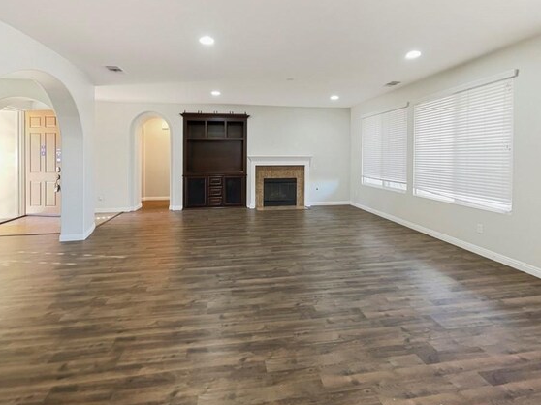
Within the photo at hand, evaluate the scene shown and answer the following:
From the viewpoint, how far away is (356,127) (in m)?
8.54

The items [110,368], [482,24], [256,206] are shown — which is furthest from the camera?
[256,206]

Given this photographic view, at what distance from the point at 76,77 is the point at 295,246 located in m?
4.08

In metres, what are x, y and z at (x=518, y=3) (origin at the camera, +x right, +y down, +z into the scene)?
(2.11, -1.70, 2.77)

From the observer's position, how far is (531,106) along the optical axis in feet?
11.7

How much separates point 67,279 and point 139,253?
106 cm

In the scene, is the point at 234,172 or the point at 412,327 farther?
the point at 234,172

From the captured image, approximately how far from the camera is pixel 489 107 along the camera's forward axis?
4.21 meters

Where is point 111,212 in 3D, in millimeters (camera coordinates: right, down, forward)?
(-3777, 237, 7770)

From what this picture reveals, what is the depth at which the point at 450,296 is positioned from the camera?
3.03 m

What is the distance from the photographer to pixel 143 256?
431 cm

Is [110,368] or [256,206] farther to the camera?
[256,206]

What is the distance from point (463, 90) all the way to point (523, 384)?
158 inches

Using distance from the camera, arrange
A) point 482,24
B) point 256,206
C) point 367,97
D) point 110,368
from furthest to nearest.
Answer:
point 256,206
point 367,97
point 482,24
point 110,368

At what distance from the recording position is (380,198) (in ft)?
24.1

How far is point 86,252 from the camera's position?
4.46 meters

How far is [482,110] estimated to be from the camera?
4322 mm

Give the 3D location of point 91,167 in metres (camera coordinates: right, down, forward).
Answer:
(-3.07, -0.61, 5.62)

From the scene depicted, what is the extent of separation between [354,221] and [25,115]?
7.52 meters

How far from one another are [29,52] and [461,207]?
5838mm

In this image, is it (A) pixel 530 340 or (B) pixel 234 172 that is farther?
(B) pixel 234 172

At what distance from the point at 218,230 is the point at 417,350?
166 inches

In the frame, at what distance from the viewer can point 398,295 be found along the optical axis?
3068 mm
